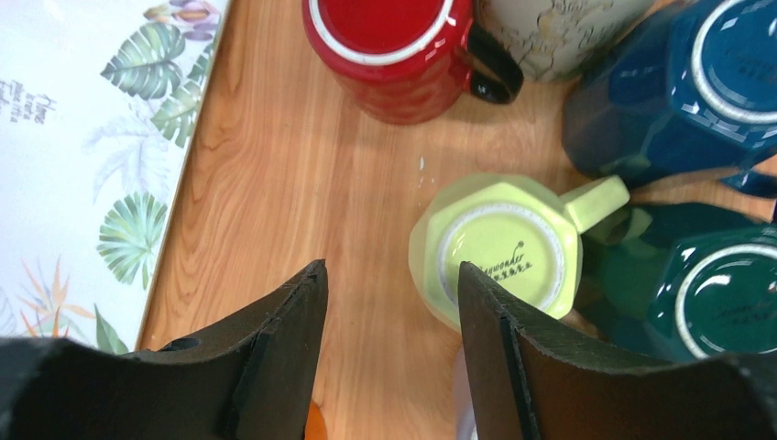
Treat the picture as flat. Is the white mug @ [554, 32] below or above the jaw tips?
Above.
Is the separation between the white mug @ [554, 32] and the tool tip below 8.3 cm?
Nope.
